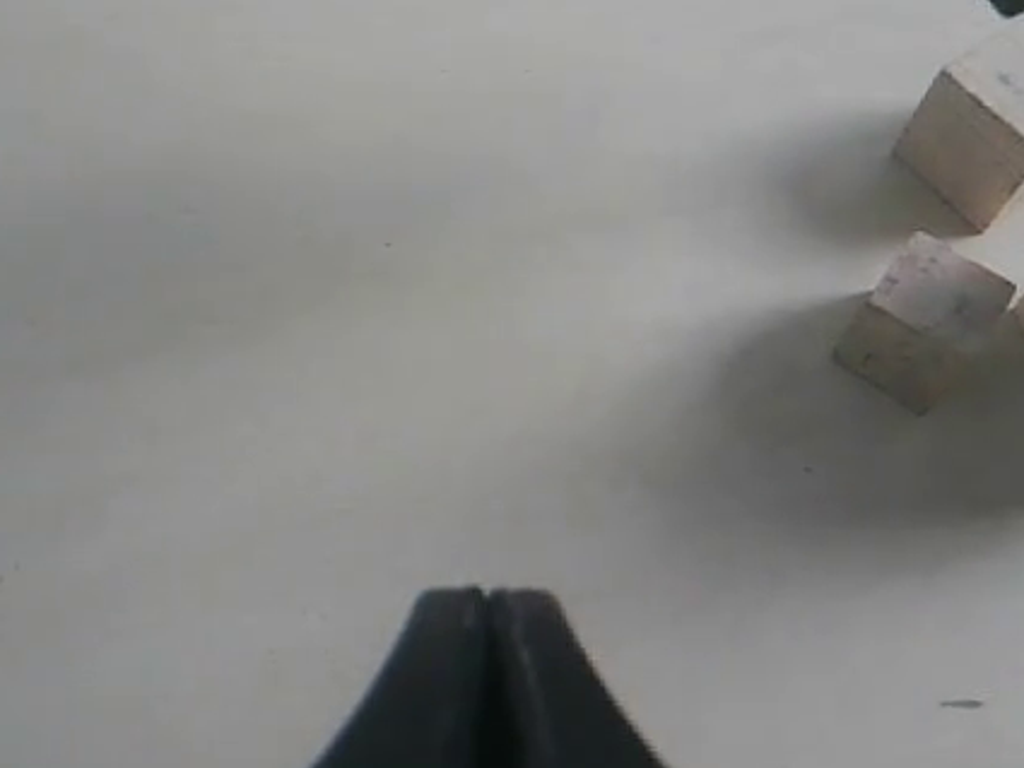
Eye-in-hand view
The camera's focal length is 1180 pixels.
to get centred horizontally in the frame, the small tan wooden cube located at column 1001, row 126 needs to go left.
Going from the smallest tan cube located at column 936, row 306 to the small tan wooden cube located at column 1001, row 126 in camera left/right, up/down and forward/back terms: 1.4 inches right, 2.6 inches up and 1.3 inches forward.
